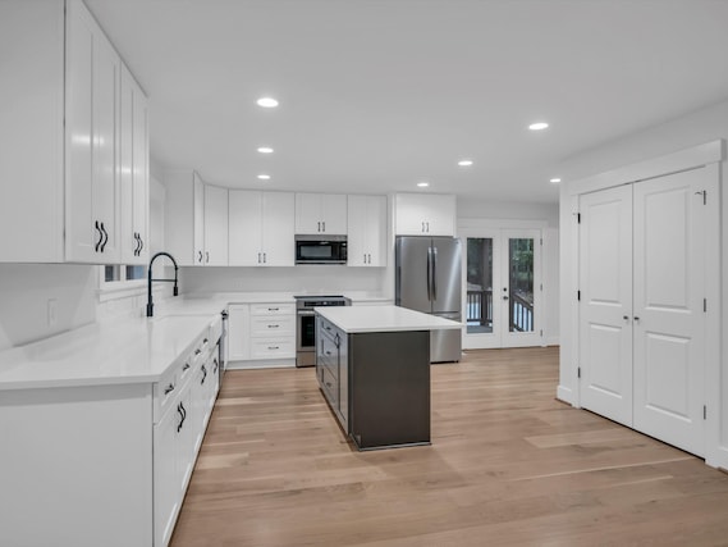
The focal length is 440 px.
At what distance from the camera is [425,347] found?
3184 millimetres

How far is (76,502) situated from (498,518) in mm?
1914

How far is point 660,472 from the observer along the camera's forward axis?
2806 mm

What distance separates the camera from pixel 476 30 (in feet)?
6.54

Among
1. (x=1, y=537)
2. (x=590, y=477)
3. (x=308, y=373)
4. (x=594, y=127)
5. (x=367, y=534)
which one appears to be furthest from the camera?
(x=308, y=373)

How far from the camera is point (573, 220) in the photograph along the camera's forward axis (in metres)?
4.09

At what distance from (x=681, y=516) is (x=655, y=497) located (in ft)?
0.61

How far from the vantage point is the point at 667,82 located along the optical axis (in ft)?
8.31

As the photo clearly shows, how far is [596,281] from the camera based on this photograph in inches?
152

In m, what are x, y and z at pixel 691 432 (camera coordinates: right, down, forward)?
(2.29, 1.11, 3.06)

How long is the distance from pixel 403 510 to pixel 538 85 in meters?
2.51

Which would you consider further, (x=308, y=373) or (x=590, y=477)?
(x=308, y=373)

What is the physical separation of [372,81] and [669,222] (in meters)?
2.39

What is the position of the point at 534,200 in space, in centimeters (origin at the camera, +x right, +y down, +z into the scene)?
(268, -115, 691)

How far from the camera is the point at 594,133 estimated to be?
348cm

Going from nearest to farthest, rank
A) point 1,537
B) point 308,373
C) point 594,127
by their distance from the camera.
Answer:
1. point 1,537
2. point 594,127
3. point 308,373

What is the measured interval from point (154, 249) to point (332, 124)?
254cm

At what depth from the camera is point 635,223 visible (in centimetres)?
347

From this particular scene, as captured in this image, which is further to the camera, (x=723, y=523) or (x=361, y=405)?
(x=361, y=405)

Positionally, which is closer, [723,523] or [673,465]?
[723,523]

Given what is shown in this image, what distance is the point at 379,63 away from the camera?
7.62 feet

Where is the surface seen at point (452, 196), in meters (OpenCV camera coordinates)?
(1.26, -1.10, 6.29)

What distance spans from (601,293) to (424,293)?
2.56 metres
